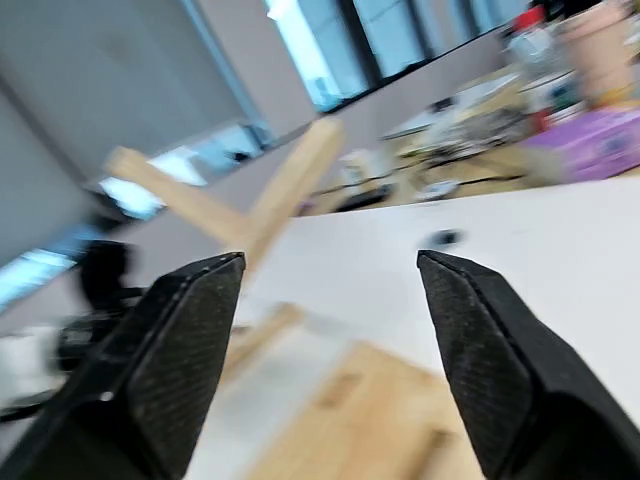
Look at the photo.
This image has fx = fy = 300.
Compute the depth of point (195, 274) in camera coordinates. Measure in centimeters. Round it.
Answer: 7cm
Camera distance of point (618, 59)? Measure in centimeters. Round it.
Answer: 44cm
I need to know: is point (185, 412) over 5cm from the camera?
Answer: Yes
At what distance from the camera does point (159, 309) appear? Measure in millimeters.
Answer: 63mm
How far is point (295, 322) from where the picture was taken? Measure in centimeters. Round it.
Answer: 45cm
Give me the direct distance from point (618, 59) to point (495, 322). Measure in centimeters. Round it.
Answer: 64cm
